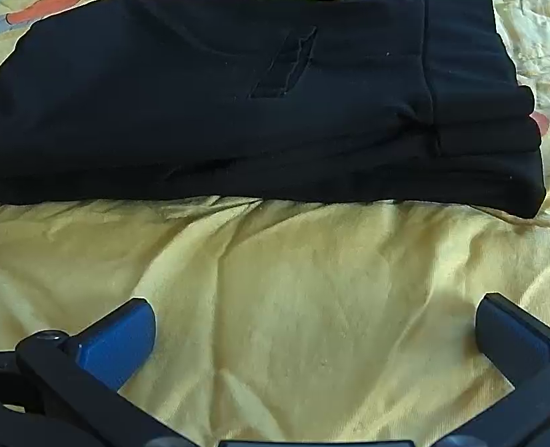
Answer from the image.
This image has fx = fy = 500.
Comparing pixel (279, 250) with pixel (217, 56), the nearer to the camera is pixel (279, 250).
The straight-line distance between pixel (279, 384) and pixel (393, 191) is 88 millimeters.
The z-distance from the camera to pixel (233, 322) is 153 millimeters.
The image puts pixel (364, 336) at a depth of 143 millimeters.
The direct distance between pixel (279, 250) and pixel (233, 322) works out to 33 millimeters.
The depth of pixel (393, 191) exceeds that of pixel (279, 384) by 50 millimeters.
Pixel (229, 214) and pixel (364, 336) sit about 73 millimeters from each other.
